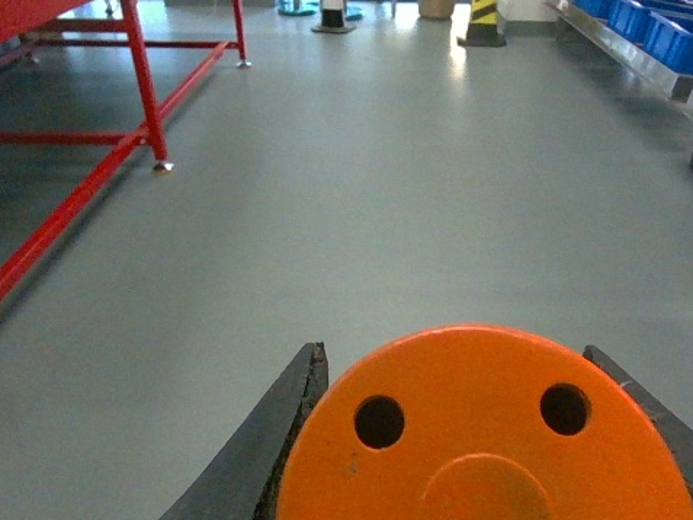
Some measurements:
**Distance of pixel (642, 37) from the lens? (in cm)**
272.1

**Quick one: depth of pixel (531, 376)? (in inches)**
2.6

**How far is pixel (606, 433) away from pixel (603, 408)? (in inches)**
0.1

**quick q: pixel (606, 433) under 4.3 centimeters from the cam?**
No

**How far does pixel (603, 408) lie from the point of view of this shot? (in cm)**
6.4

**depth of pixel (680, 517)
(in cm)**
6.1

